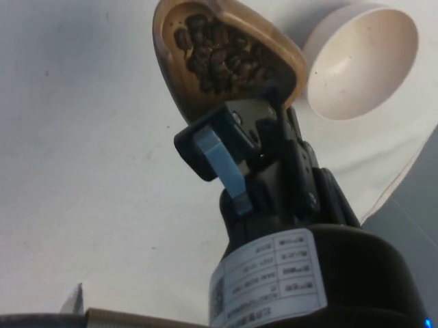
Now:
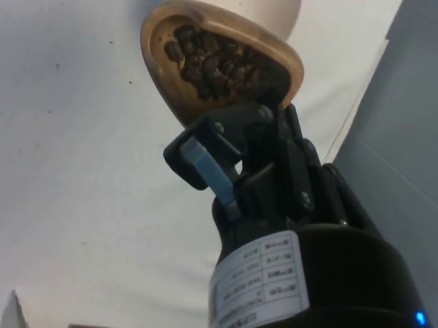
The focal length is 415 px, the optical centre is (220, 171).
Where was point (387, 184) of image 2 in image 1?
[403, 228]
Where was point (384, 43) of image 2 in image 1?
out of view
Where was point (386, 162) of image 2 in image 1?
[405, 207]
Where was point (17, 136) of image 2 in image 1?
[137, 141]
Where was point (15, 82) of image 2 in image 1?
[152, 94]
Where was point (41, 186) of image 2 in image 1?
[139, 188]
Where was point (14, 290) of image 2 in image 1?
[80, 284]
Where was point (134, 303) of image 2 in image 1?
[177, 309]
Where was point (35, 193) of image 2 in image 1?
[133, 193]
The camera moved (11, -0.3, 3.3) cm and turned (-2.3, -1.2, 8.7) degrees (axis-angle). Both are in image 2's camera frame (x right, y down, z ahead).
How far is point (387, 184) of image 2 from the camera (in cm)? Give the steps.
In image 1: (403, 228)
Lens distortion: small
Without the rotation = (403, 228) rotated by (2.3, 1.2, -8.7) degrees = (418, 183)
Disparity in x = 418 - 387 = 31 px
Pixels from centre = 418 - 220 = 198 px
Depth = (focal length * move right - pixels from centre * move ahead) / disparity = (415 * 11 - 198 * 3.3) / 31 = (4565 - 653.4) / 31 = 3911.6 / 31 = 126.2 cm
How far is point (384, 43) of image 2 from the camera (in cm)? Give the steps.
In image 1: out of view, so can't triangulate
Estimated depth ~ 51.9 cm
